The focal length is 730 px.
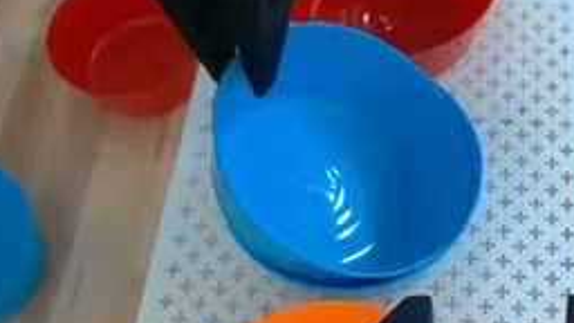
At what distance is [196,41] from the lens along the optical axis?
306 millimetres

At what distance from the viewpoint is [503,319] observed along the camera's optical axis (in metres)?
0.329

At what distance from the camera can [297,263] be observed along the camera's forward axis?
30.7cm

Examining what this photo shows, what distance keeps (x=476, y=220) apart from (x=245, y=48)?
0.145 m

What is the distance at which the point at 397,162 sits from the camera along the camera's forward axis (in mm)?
364

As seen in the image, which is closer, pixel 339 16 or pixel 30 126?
pixel 339 16

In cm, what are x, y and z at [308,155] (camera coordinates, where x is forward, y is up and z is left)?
(36.6, 0.3, -1.2)

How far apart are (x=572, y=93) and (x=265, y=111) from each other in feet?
0.547

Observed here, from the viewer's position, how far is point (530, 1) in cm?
41.7

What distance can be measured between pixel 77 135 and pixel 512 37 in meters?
0.337

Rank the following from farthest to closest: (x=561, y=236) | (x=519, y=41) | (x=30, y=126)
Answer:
(x=30, y=126)
(x=519, y=41)
(x=561, y=236)

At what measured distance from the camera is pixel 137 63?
606 mm

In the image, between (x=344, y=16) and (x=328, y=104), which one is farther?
(x=344, y=16)

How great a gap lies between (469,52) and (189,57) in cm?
26.0

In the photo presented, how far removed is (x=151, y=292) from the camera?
369 mm

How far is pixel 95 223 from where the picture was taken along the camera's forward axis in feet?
1.802

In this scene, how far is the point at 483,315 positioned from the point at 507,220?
5.1cm

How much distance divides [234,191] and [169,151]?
0.867 ft

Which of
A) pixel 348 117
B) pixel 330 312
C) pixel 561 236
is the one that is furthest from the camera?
pixel 348 117

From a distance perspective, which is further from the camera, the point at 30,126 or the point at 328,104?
the point at 30,126

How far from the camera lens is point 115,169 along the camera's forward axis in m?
0.569

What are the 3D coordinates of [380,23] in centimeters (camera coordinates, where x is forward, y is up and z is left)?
(41.1, 7.7, -5.3)

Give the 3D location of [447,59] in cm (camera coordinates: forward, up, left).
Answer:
(38.2, 5.4, -8.5)
